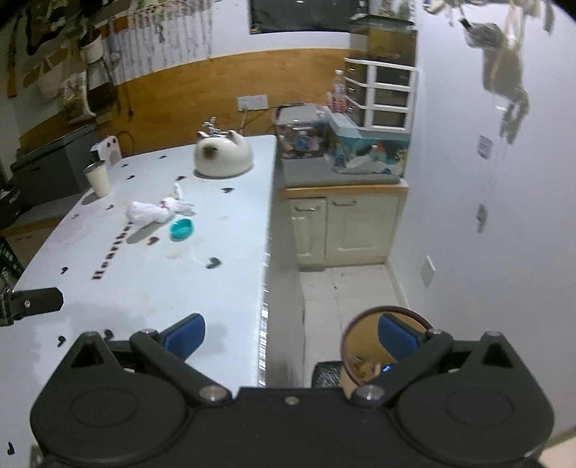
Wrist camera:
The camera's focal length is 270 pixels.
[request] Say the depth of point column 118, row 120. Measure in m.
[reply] 1.350 m
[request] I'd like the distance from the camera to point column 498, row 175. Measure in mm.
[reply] 518 mm
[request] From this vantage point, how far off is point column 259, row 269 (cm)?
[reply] 44.0 cm
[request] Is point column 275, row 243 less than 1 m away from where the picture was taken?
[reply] yes
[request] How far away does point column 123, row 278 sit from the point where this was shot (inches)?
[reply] 17.2 in
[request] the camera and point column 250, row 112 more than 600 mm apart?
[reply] yes
